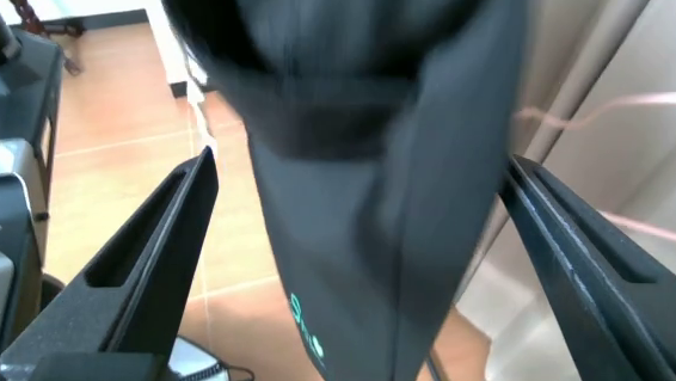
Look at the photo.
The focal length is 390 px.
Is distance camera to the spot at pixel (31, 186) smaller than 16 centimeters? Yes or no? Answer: No
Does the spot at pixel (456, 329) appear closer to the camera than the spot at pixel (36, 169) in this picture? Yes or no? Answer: No
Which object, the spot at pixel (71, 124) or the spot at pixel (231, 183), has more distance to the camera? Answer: The spot at pixel (71, 124)
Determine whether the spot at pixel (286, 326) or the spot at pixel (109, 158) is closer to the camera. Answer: The spot at pixel (286, 326)
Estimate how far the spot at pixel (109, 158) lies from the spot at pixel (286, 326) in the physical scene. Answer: Around 111.4 centimeters
